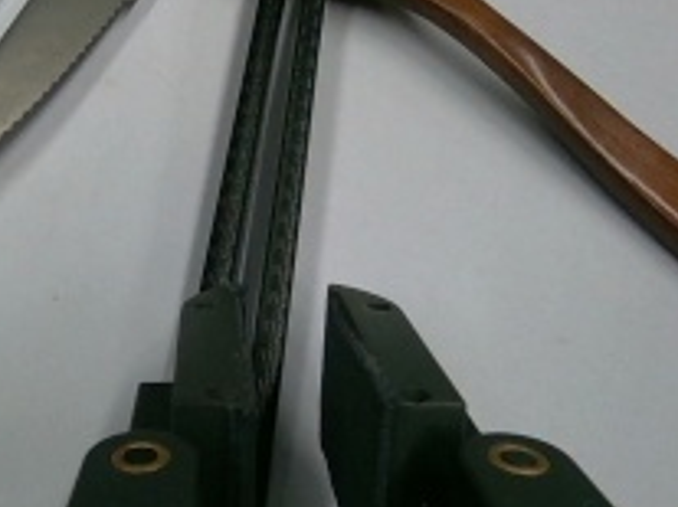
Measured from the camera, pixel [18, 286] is 0.123m away.
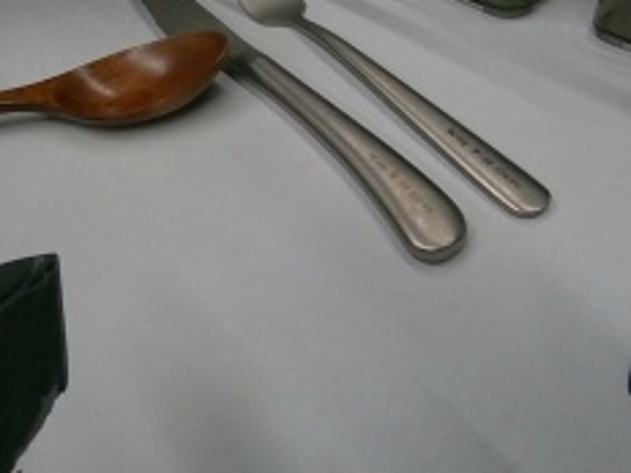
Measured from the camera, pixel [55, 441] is 0.136m away.
